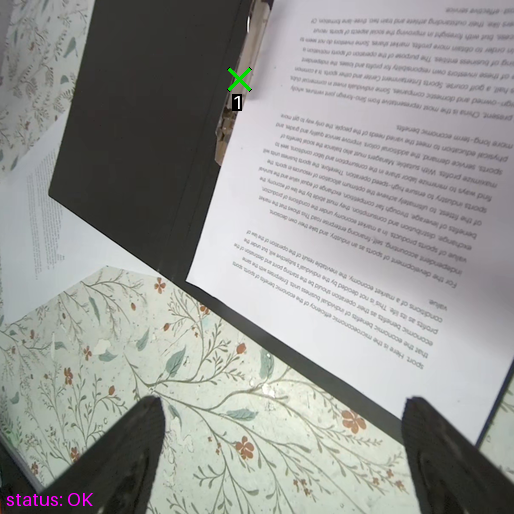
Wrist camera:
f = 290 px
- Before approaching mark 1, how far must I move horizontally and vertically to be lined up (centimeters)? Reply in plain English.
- Roughly 2.9cm left and 9.7cm up.
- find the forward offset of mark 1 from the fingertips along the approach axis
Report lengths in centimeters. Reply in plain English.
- 17.5cm forward.
